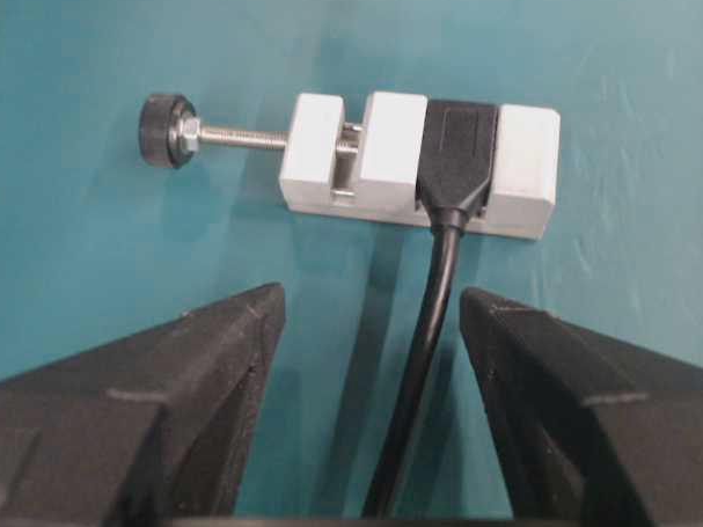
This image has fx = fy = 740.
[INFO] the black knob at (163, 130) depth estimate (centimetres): 18
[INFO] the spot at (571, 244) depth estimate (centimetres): 19
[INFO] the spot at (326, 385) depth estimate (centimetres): 18
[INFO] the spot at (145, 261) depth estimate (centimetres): 19
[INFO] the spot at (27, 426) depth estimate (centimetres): 7
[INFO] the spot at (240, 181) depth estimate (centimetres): 20
